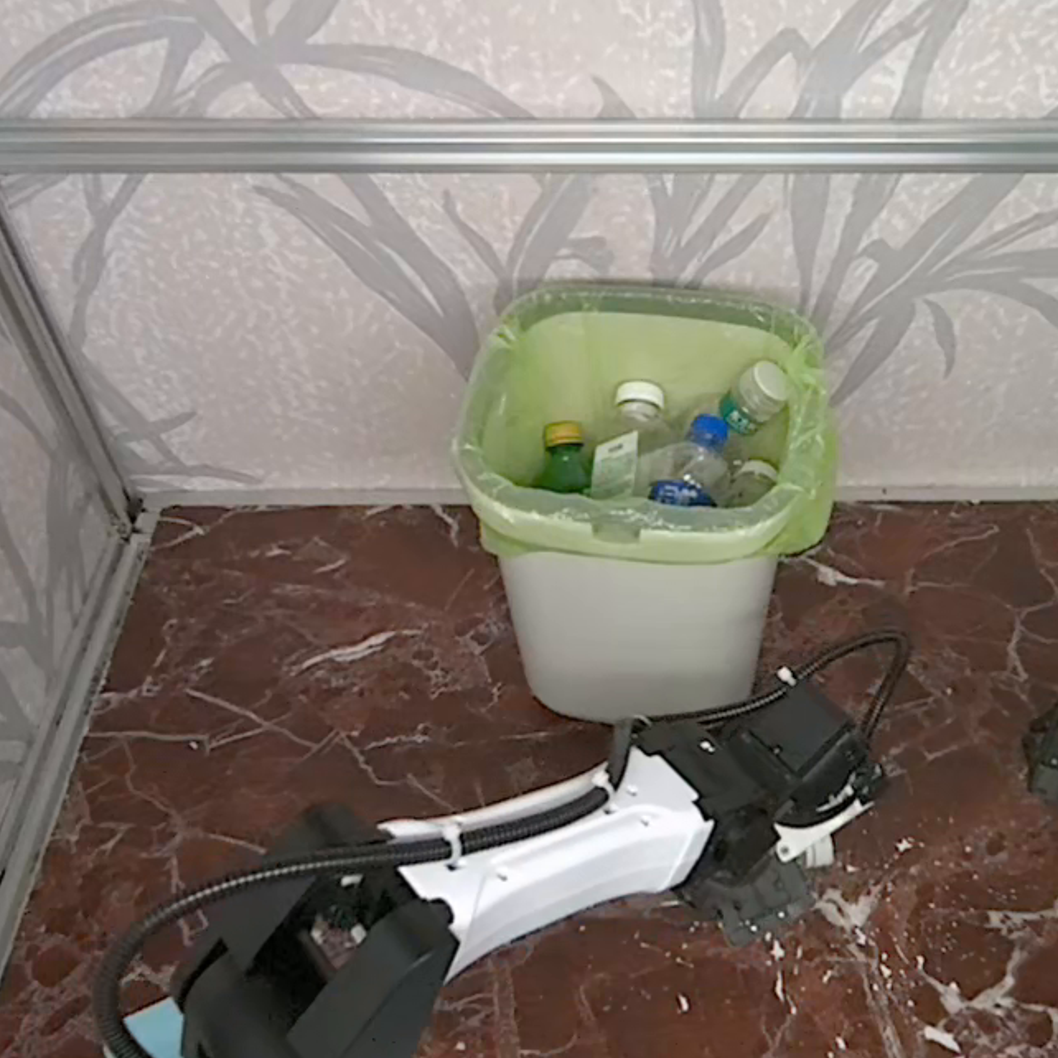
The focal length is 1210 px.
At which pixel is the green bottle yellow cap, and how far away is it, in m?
(569, 468), 1.032 m
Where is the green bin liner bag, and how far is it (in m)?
(539, 356), 0.968 m
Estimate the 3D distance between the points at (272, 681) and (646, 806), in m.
0.601
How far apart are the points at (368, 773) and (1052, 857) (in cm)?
57.4
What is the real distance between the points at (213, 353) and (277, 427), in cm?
10.2
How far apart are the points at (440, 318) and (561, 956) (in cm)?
58.1
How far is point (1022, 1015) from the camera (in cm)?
89.8
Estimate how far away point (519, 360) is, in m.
0.939
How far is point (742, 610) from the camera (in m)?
0.943
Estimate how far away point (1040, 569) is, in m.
1.192
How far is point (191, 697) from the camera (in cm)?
108.6
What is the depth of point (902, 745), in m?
1.057
